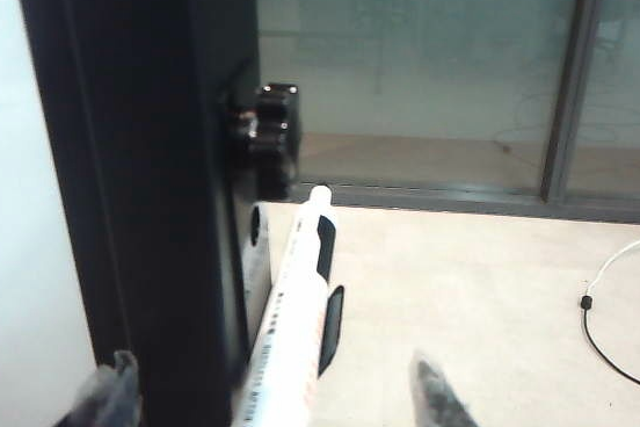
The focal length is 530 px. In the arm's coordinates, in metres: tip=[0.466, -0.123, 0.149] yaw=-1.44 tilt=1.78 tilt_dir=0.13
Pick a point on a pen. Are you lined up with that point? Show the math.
Pen: pixel (289, 337)
Spot straight below the gripper: (275, 413)
Error right in the image ≈ 0.000 m
Error up in the image ≈ 0.019 m
Image right, in the arm's axes = (cos(yaw), sin(yaw)) = (cos(-1.44), sin(-1.44)) = (0.130, -0.991)
Image up, in the arm's axes = (-sin(yaw), cos(yaw)) = (0.991, 0.130)
Move = error right · image right + error up · image up = 0.000 · (0.130, -0.991) + 0.019 · (0.991, 0.130) = (0.019, 0.002) m
Target = tip + move = (0.466, -0.123) + (0.019, 0.002) = (0.485, -0.121) m
Distance to move = √(0.019² + 0.002²) = 0.019 m
Lined up (within 0.02 m)? 0.019 < 0.02, so yes
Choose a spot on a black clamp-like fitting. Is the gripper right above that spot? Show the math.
Black clamp-like fitting: pixel (264, 136)
Spot straight below the gripper: (275, 413)
Error right in the image ≈ -0.003 m
Error up in the image ≈ 0.014 m
Image right, in the arm's axes = (cos(yaw), sin(yaw)) = (cos(-1.44), sin(-1.44)) = (0.130, -0.991)
Image up, in the arm's axes = (-sin(yaw), cos(yaw)) = (0.991, 0.130)
Move = error right · image right + error up · image up = -0.003 · (0.130, -0.991) + 0.014 · (0.991, 0.130) = (0.013, 0.005) m
Target = tip + move = (0.466, -0.123) + (0.013, 0.005) = (0.479, -0.118) m
Distance to move = √(0.013² + 0.005²) = 0.014 m
Lined up (within 0.02 m)? 0.014 < 0.02, so yes
